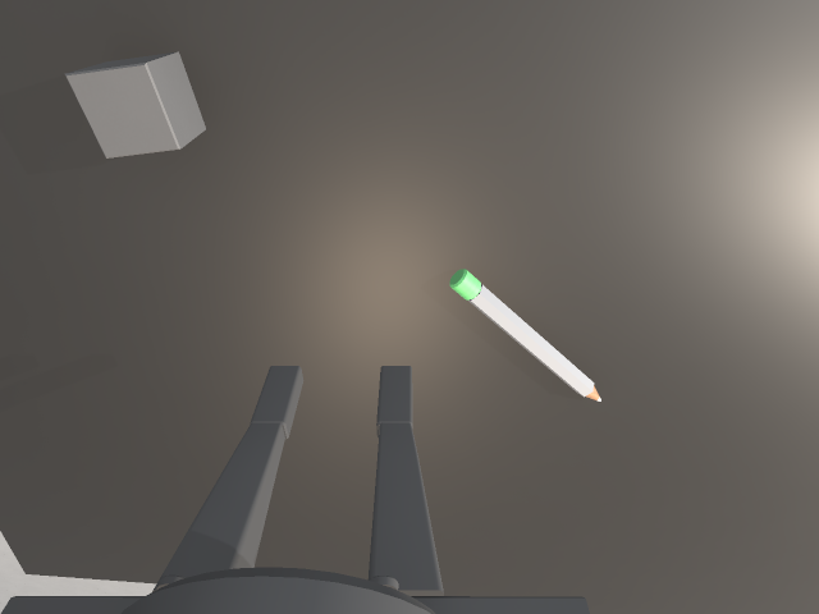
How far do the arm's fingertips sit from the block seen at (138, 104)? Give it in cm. 10.9 cm away.
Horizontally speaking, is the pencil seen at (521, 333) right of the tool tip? yes
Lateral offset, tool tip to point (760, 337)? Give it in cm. Estimate: 20.4 cm right.
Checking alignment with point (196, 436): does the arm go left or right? Point (196, 436)? left.
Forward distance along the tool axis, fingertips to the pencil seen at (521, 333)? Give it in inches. That'd be 2.8 in.
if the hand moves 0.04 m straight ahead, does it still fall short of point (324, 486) yes
